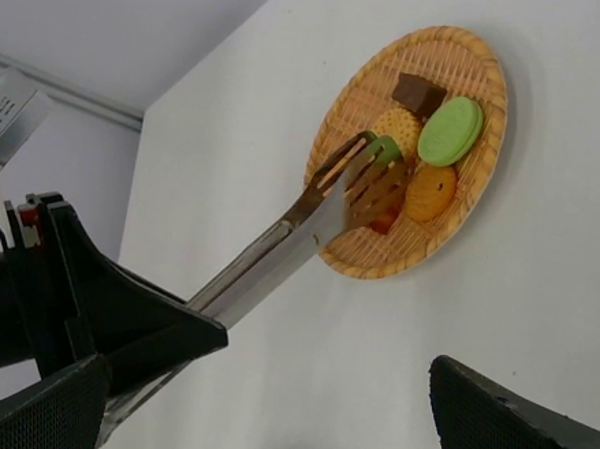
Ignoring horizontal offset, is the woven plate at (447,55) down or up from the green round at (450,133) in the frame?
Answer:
up
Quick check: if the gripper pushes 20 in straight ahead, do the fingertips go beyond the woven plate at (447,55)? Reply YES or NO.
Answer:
YES
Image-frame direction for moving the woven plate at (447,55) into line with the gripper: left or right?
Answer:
left
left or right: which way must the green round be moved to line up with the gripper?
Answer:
left
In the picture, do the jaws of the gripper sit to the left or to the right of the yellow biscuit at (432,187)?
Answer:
left
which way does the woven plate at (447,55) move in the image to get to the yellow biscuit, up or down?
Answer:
down
